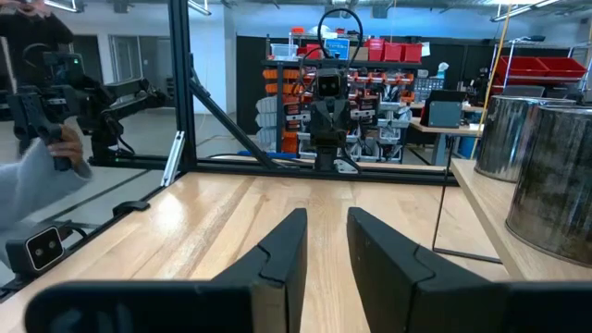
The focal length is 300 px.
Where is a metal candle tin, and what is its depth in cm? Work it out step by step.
Location: (549, 217)
Endpoints: (548, 106), (548, 252)
Size in pixels = 252 - 106 = 146 px
Real size ≈ 8.9 cm
Distance from the camera = focal length · real size / size in pixels = 300 · 8.9 / 146 = 18.3 cm
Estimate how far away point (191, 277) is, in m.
0.373
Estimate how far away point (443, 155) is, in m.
2.498
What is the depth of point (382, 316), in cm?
7.3
